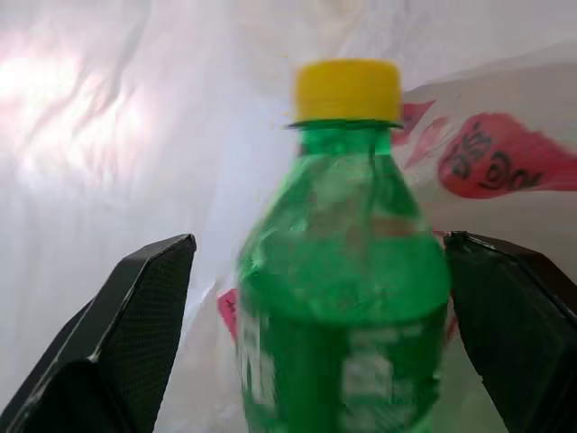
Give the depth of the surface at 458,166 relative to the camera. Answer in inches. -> Estimated at 4.4 inches.
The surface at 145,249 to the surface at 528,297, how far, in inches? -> It comes to 3.3 inches.
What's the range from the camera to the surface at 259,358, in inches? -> It's 3.3 inches away.
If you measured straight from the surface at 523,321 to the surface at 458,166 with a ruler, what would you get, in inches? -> Best guess: 2.3 inches.
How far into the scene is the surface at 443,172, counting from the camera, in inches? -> Maybe 4.6 inches.
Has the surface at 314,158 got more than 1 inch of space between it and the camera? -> Yes
